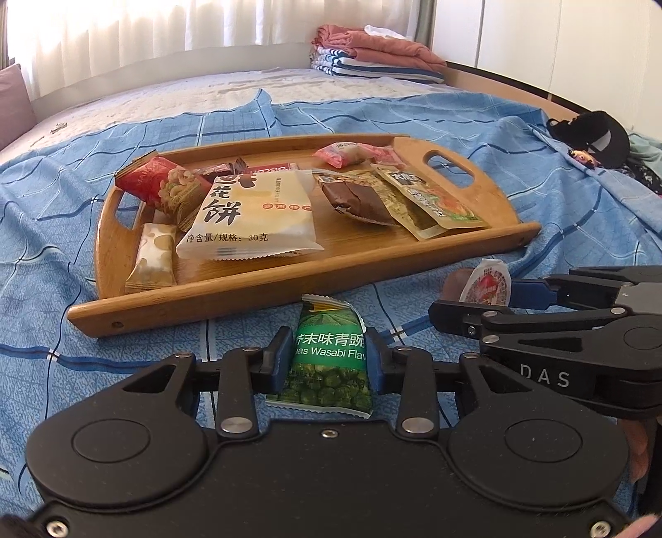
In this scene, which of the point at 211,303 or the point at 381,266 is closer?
the point at 211,303

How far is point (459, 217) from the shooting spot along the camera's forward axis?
0.253 m

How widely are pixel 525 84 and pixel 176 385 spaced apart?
4.419ft

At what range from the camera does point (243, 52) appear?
121.4 cm

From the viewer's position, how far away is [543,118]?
0.675 meters

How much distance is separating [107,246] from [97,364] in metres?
0.079

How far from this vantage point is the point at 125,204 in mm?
241

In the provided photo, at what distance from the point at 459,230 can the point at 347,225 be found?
0.316ft

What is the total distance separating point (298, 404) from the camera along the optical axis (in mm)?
122

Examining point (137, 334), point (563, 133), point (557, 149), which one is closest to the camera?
point (137, 334)

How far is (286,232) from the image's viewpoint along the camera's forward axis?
0.187 metres

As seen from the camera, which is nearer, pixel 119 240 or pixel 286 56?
pixel 119 240

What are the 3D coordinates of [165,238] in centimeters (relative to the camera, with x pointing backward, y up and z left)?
(-19.3, 1.5, 11.4)

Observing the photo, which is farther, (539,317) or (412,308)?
(412,308)

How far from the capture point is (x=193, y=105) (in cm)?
66.0

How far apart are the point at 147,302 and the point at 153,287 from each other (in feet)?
0.082

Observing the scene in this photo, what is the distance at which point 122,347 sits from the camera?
0.143 metres

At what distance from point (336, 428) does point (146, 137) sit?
0.540 m

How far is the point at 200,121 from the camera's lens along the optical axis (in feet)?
1.498

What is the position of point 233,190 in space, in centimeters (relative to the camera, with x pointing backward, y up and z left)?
(-22.1, 5.3, 7.2)

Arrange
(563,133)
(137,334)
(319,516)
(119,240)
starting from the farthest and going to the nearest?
(563,133) → (119,240) → (137,334) → (319,516)

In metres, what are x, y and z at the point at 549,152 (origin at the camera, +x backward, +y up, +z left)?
(-0.517, 0.235, -0.478)

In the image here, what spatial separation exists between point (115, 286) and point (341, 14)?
1.723m
